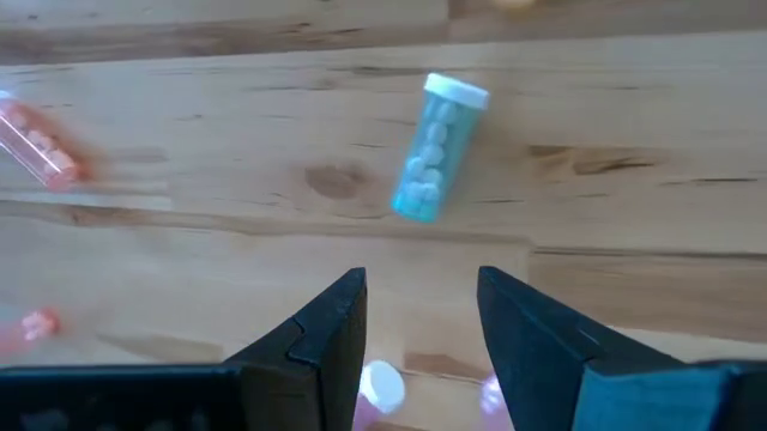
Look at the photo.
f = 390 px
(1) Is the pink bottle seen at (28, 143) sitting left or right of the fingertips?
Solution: left
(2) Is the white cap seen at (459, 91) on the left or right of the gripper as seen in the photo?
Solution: right
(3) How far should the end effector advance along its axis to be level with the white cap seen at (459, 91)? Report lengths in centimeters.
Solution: approximately 7.9 cm
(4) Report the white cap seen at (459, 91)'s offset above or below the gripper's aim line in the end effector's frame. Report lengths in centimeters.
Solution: 4.7 cm up
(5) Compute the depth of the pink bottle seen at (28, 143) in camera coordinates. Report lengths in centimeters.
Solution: approximately 24.2 cm
